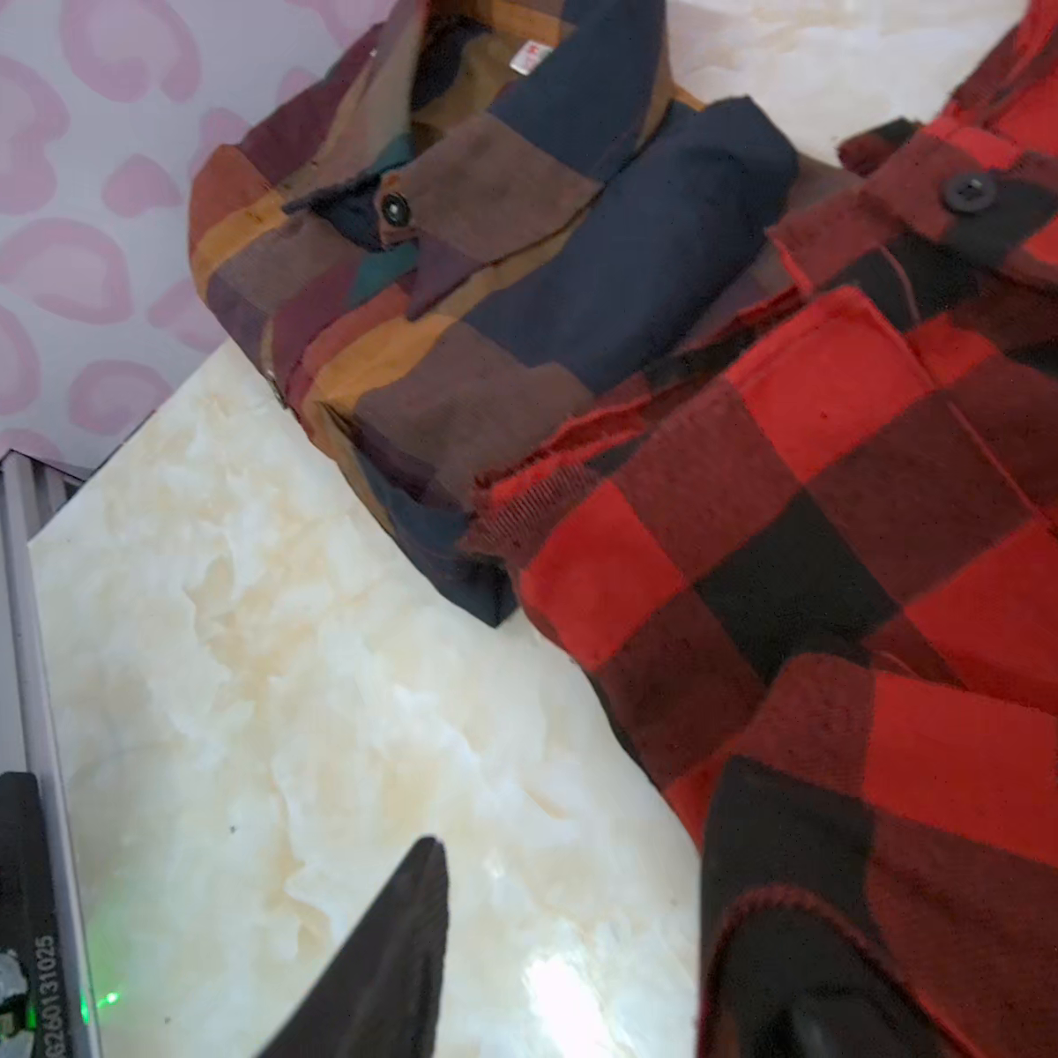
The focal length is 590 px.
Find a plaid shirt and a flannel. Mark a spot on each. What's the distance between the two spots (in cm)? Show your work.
Plaid shirt: pixel (1053, 472), depth ≈ 13.4 cm
Flannel: pixel (465, 233), depth ≈ 23.1 cm
Gap in the image plane ≈ 17.9 cm
Depth gap = 23.1 − 13.4 = 9.7 cm
Distance = √(gap in the image plane² + depth gap²) = √(17.9² + 9.7²) = 20.4 cm
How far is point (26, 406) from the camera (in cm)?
37.4
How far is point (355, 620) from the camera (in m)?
0.230
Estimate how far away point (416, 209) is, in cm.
23.8
